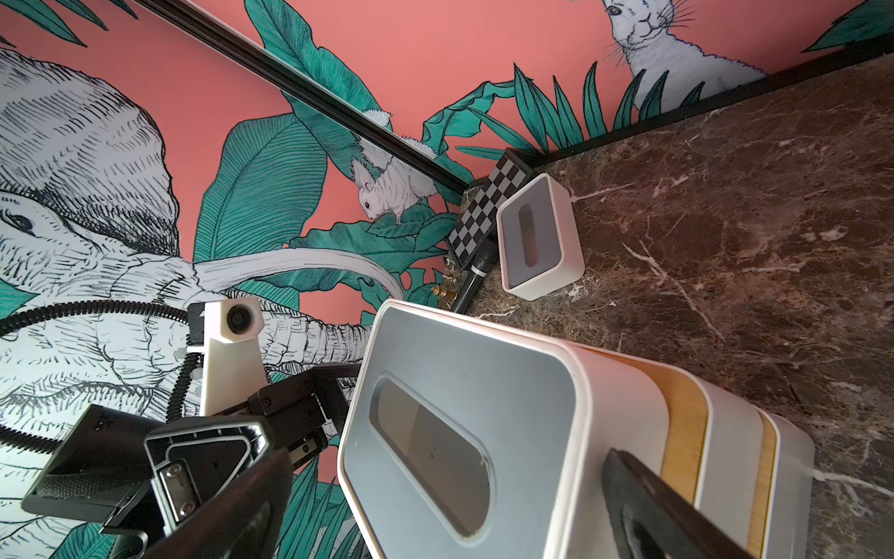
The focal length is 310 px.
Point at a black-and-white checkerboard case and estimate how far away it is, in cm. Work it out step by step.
Location: (510, 175)
Edge pixels: (452, 256), (520, 161)
Size in pixels = √((520 − 452)² + (256 − 161)²) = 117 px
Physical size ≈ 24.3 cm
Distance from the camera = focal length × physical size ÷ size in pixels = 310 × 24.3 ÷ 117 = 64.4 cm
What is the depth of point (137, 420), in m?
0.240
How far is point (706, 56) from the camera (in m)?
0.377
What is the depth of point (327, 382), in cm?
27.3
